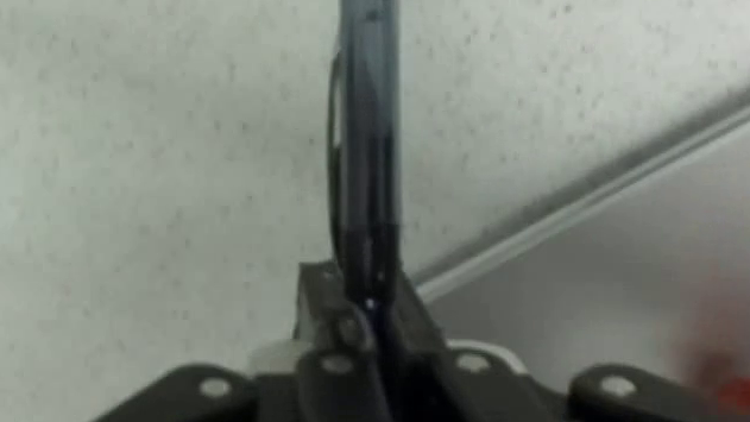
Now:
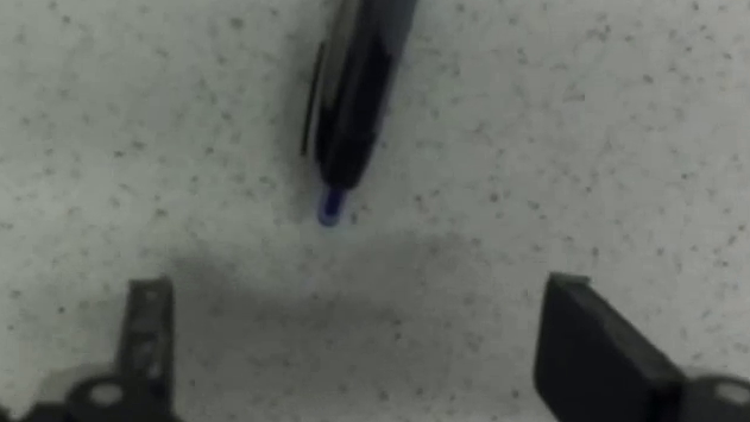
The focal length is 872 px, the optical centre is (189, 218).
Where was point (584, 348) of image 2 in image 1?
on the gripper
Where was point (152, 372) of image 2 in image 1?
on the gripper
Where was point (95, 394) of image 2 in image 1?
on the gripper
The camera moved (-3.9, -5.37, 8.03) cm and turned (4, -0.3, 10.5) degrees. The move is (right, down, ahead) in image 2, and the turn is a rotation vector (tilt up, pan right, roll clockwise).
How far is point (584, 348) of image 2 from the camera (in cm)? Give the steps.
Match in image 1: it moves with the camera, so can't triangulate
Estimated depth ≈ 14.6 cm
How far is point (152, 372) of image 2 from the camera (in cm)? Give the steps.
Match in image 1: it moves with the camera, so can't triangulate
Estimated depth ≈ 13.0 cm
